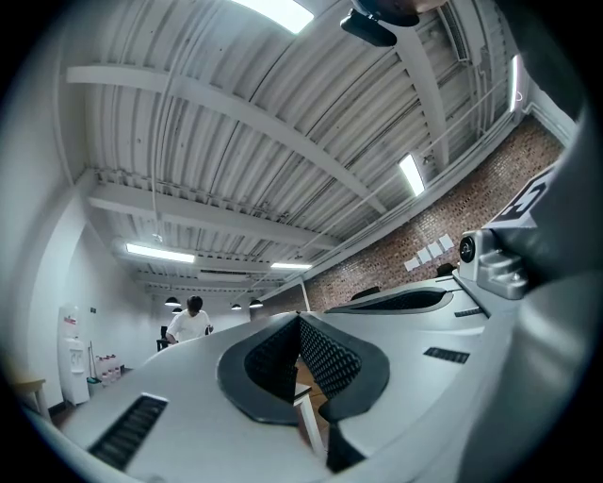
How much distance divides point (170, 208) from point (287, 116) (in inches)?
77.79

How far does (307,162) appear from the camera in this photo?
1.910m

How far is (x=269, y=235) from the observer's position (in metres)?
2.625

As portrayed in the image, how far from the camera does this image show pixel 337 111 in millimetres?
1346

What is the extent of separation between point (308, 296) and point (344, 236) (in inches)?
98.89

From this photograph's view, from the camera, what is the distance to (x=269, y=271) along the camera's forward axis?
444.1cm

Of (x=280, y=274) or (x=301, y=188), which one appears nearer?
(x=301, y=188)

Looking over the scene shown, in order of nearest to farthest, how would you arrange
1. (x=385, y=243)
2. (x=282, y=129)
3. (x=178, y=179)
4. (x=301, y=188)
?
(x=282, y=129)
(x=178, y=179)
(x=301, y=188)
(x=385, y=243)

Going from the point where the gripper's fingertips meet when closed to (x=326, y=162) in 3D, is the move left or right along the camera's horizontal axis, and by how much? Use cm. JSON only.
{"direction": "right", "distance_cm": 36.1}

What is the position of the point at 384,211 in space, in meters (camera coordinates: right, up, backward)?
(2.050, 0.582, -2.974)

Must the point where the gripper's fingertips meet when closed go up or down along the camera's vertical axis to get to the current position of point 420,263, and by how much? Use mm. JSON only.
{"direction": "down", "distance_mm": 548}

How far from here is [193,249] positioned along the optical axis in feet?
9.889

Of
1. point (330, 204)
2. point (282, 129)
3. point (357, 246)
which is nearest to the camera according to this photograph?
point (282, 129)

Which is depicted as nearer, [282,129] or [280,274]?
[282,129]

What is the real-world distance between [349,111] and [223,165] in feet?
5.687

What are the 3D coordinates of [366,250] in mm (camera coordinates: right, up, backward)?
(1909, -378, -3677)

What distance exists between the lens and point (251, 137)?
1433mm

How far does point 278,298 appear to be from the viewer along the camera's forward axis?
595.7cm

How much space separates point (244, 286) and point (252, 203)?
14.355 ft

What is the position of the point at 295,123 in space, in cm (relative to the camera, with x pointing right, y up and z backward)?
(-1.5, 133.8, -141.1)

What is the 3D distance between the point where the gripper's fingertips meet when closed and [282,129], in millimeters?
1547

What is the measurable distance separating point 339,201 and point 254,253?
2593mm

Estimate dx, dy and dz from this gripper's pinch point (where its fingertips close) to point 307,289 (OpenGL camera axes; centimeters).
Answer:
(39.0, -187.0, -490.7)

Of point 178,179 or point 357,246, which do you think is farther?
point 357,246

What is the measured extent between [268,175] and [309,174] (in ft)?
2.084

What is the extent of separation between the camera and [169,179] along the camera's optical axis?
1.505m

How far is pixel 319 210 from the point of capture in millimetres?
2945
